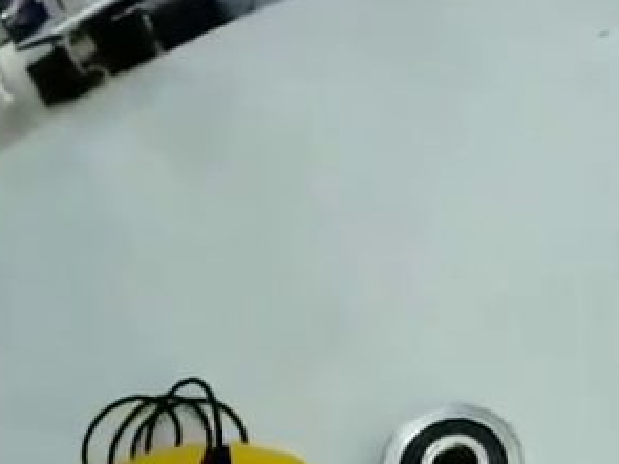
Prompt: If I'm looking through this camera, how far away is point [502, 99], in inches? No need to be exact.
Response: 11 inches

Prompt: Which object has the greater depth, point [468, 313] or point [538, 223]?
Response: Point [538, 223]

Prompt: If I'm looking through this camera, how far away is point [542, 124], in inches? No need to be exact.
Response: 10 inches

Prompt: Under 9.9 inches from the camera, point [563, 357]?
Response: Yes

Prompt: Please report the distance between the lens and point [435, 80]. I need it in inches. No need to be exact.
Response: 12 inches

Prompt: How far back from the lens is point [105, 211], in inches? No need to be exact.
Response: 11 inches

